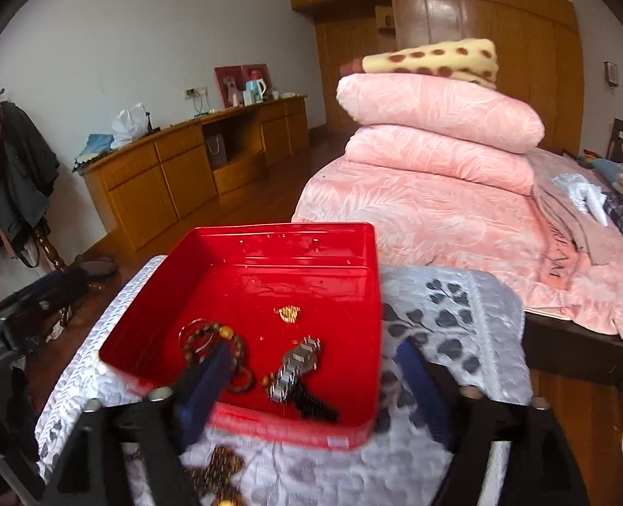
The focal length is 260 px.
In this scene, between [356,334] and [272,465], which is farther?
[356,334]

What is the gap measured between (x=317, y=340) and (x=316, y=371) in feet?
0.099

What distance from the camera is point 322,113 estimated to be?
373.4cm

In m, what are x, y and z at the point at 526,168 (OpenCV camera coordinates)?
(0.653, -0.272, 0.568)

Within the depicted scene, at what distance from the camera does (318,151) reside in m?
2.740

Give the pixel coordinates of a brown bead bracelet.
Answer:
[239,351]

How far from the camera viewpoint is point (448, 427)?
5.4 cm

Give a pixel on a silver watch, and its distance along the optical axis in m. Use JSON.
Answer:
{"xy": [298, 363], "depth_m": 0.215}

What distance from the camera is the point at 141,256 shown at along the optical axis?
1347 mm

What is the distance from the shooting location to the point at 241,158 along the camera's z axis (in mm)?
1973

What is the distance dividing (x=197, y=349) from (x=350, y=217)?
52.8cm

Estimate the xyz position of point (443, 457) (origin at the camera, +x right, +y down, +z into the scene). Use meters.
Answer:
(0.105, 0.159, 0.140)

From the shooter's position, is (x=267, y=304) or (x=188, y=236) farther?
(x=188, y=236)

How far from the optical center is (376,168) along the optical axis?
796 millimetres

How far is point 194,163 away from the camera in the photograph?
1.591 metres

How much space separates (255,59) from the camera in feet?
7.519

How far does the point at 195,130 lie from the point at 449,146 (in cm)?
156.6

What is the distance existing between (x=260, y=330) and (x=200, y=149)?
1.716 m

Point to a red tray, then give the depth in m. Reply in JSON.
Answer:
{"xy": [315, 236], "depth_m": 0.324}

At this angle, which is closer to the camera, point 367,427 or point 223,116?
point 367,427
